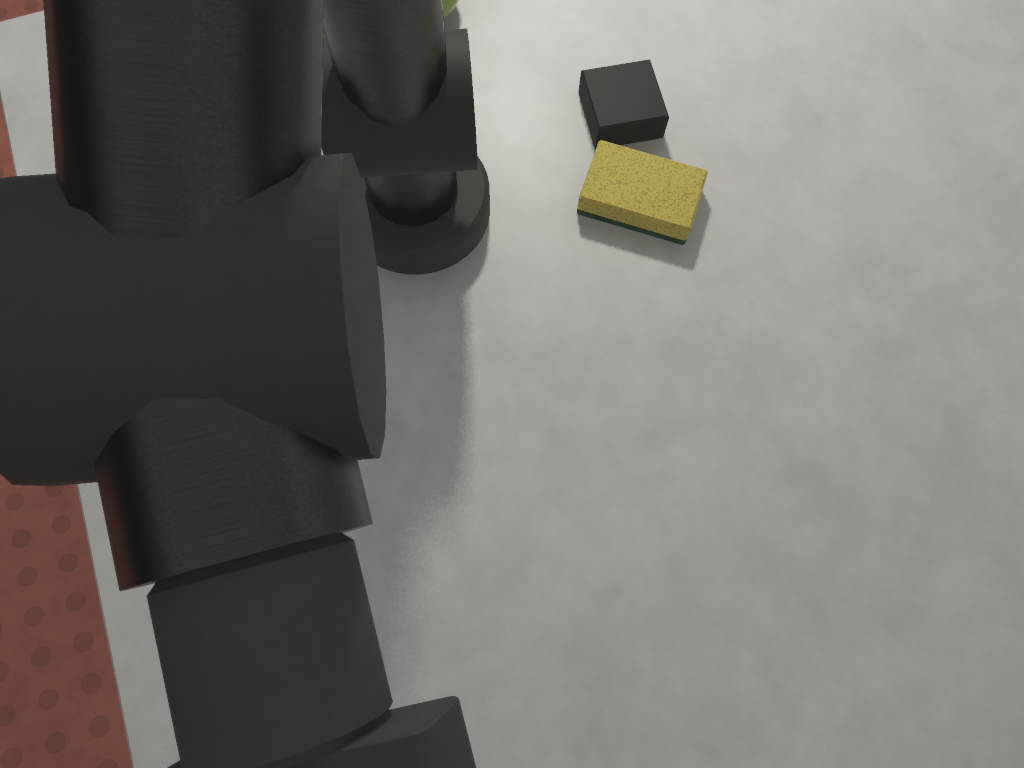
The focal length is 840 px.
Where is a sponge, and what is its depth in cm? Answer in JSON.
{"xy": [641, 192], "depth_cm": 65.7}
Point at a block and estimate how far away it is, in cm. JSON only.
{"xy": [623, 103], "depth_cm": 68.0}
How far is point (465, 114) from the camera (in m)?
0.518
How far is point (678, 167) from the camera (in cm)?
66.6
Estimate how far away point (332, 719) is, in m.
0.208
